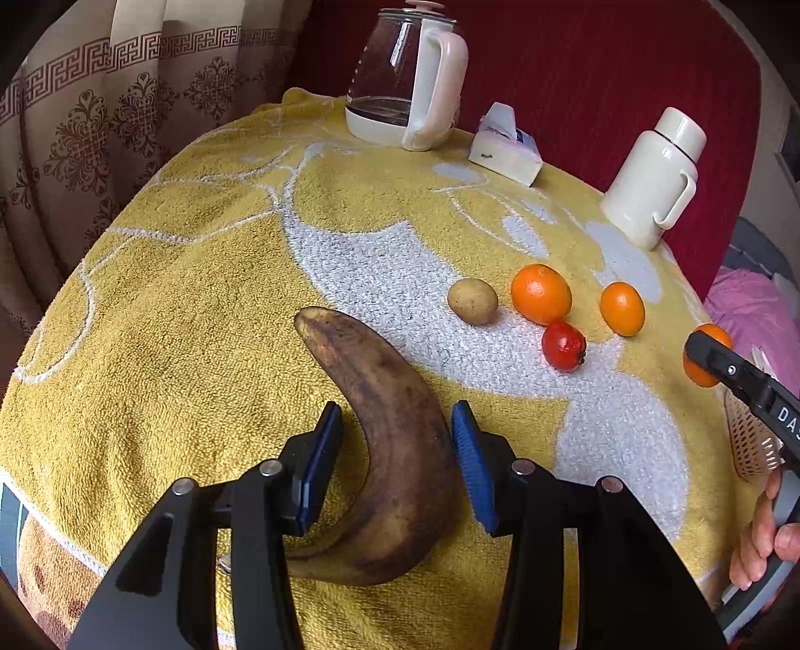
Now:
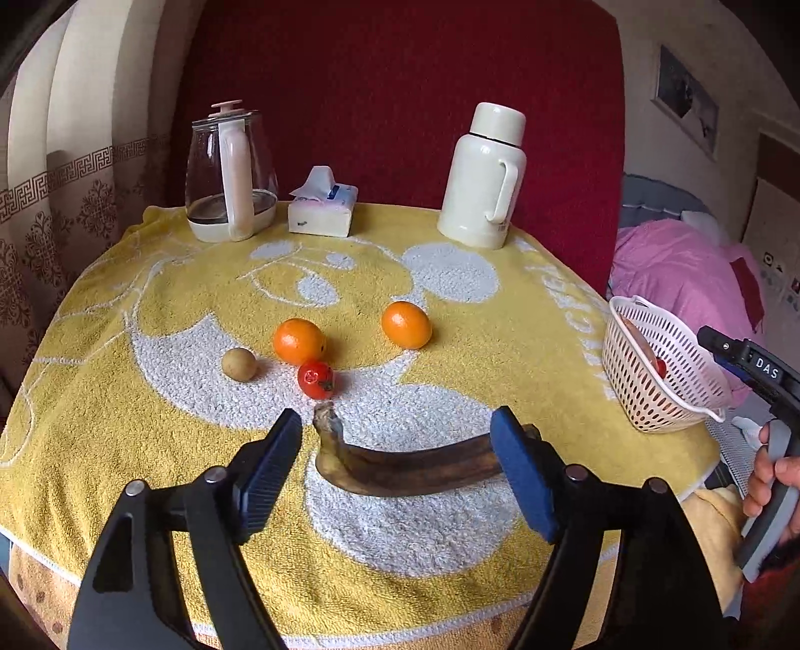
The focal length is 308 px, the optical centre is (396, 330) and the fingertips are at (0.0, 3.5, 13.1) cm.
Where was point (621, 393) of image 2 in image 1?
[737, 433]
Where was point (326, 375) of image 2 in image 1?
[583, 345]
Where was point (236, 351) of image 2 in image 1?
[477, 282]
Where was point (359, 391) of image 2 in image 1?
[589, 369]
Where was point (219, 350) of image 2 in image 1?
[429, 272]
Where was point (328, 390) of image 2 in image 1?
[578, 363]
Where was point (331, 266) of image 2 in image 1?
[534, 213]
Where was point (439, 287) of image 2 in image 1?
[622, 274]
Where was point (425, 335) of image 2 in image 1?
[638, 326]
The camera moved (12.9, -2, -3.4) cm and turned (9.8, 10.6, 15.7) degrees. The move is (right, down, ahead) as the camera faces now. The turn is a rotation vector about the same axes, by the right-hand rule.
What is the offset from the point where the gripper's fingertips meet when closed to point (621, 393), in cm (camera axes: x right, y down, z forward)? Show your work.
Match in image 1: (737, 433)
Lens distortion: too large to triangulate
Depth ~ 24.1 cm
Right of the camera ~ 22.3 cm
Down from the camera ~ 6.3 cm
Offset = (right, down, depth) - fingertips = (22.3, 6.3, 24.1) - (0.0, 3.5, 13.1) = (22.3, 2.8, 11.0) cm
Between the fingers? no
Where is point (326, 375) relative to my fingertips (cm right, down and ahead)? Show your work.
Match in image 1: (583, 345)
Lens distortion: too large to triangulate
Depth ~ 20.6 cm
Right of the camera = (x - centre x) * depth / focal length = (326 - 396) * 20.6 / 308 = -4.7 cm
Down from the camera = (y - centre y) * depth / focal length = (375 - 330) * 20.6 / 308 = 3.0 cm
Offset = (right, down, depth) - fingertips = (-4.7, 3.0, 20.6) - (0.0, 3.5, 13.1) = (-4.7, -0.5, 7.5) cm
Between the fingers? no
